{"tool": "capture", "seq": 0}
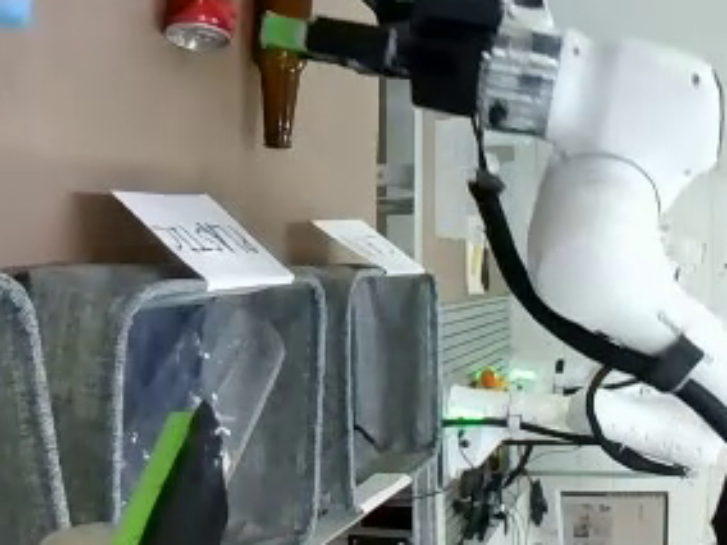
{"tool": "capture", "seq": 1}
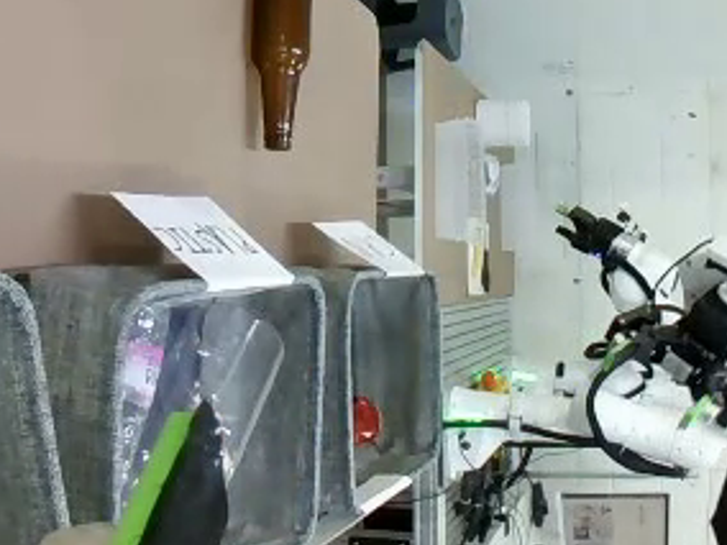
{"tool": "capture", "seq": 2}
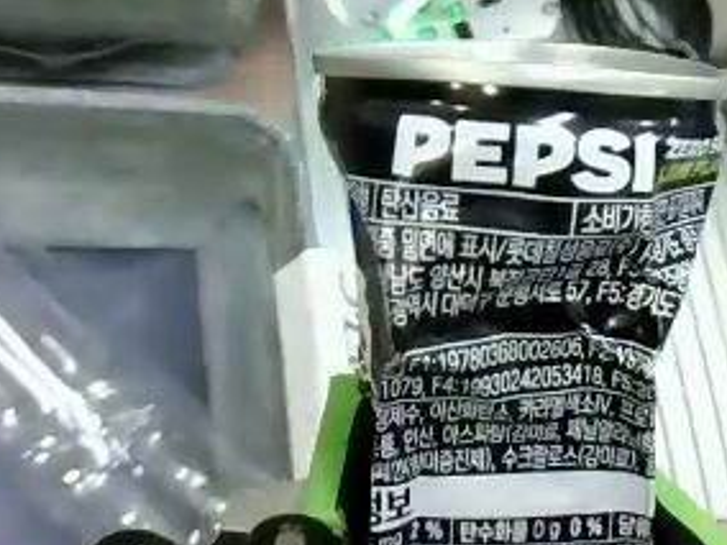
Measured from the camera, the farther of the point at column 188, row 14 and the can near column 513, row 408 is the point at column 188, row 14.
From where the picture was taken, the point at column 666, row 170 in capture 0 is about 62.0 cm away.
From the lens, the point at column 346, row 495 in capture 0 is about 81.4 cm away.
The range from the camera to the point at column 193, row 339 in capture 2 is 45.4 cm.
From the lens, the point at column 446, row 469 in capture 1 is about 210.6 cm away.
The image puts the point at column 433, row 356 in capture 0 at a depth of 109.2 cm.
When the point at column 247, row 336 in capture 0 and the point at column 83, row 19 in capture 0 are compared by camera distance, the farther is the point at column 247, row 336 in capture 0.
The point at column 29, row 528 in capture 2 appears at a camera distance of 39.7 cm.
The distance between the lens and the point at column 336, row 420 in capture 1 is 80.8 cm.
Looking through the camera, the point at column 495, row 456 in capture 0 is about 248.2 cm away.
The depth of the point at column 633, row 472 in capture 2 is 10.8 cm.
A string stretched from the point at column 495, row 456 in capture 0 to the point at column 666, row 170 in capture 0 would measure 195.4 cm.
